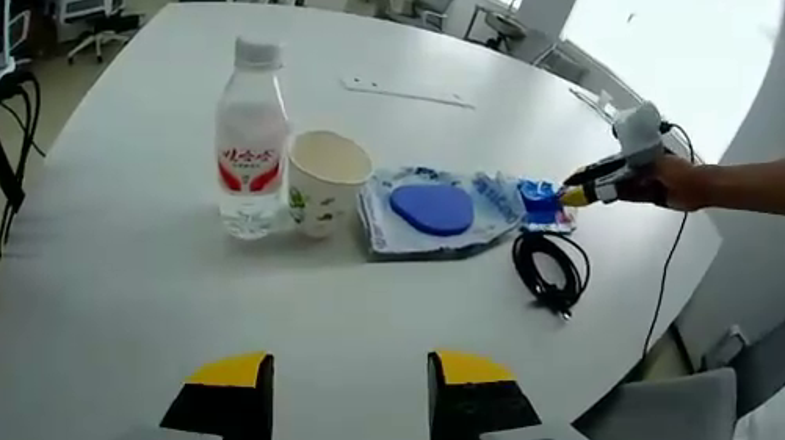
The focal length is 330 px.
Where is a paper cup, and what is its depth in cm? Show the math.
Position in the image: (329, 166)
Opposite edges: (330, 132), (330, 234)
Apparent size = 234 - 132 = 102 px
True size ~ 9.3 cm
Depth = focal length * true size / apparent size = 330 * 9.3 / 102 = 30.1 cm
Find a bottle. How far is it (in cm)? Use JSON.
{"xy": [253, 126], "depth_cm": 20.8}
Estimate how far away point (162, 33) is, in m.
0.59
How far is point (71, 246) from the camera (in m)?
0.23
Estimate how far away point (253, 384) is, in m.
0.09
